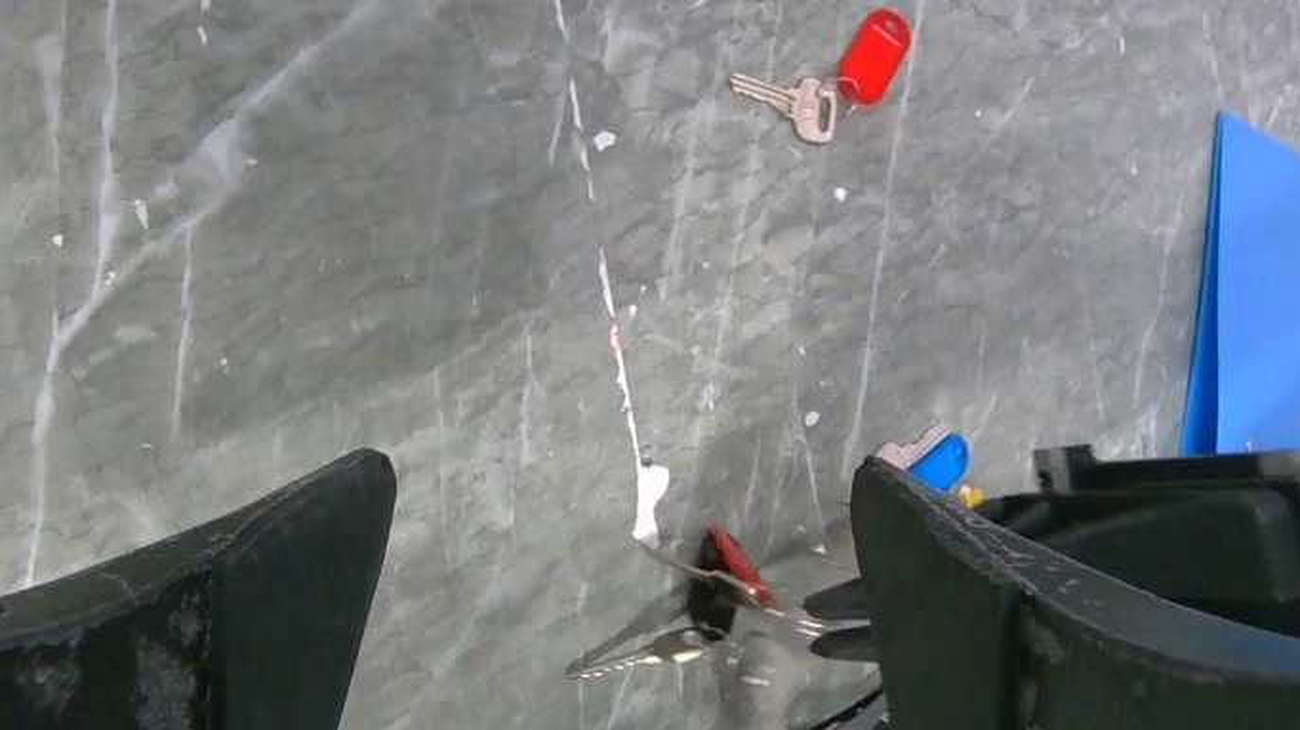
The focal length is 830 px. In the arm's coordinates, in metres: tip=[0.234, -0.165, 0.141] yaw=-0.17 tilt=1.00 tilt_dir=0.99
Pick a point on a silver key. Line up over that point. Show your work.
Silver key: at (807, 103)
Spot straight below the gripper: (414, 421)
Offset right in the picture ≈ 0.154 m
Offset up in the picture ≈ 0.125 m
Picture right, in the arm's axes = (cos(yaw), sin(yaw)) = (cos(-0.17), sin(-0.17)) = (0.986, -0.169)
Picture up, in the arm's axes = (-sin(yaw), cos(yaw)) = (0.169, 0.986)
Move = offset right · picture right + offset up · picture up = 0.154 · (0.986, -0.169) + 0.125 · (0.169, 0.986) = (0.173, 0.097) m
Target = tip + move = (0.234, -0.165) + (0.173, 0.097) = (0.407, -0.068) m
Length of the move = √(0.173² + 0.097²) = 0.198 m
Already lined up (within 0.02 m)? 0.198 ≥ 0.02, so no
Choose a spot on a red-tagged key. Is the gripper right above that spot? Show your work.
Red-tagged key: at (875, 56)
Spot straight below the gripper: (414, 421)
Offset right in the picture ≈ 0.187 m
Offset up in the picture ≈ 0.149 m
Picture right, in the arm's axes = (cos(yaw), sin(yaw)) = (cos(-0.17), sin(-0.17)) = (0.986, -0.169)
Picture up, in the arm's axes = (-sin(yaw), cos(yaw)) = (0.169, 0.986)
Move = offset right · picture right + offset up · picture up = 0.187 · (0.986, -0.169) + 0.149 · (0.169, 0.986) = (0.210, 0.115) m
Target = tip + move = (0.234, -0.165) + (0.210, 0.115) = (0.444, -0.050) m
Length of the move = √(0.210² + 0.115²) = 0.239 m
Lined up (within 0.02 m)? 0.239 ≥ 0.02, so no
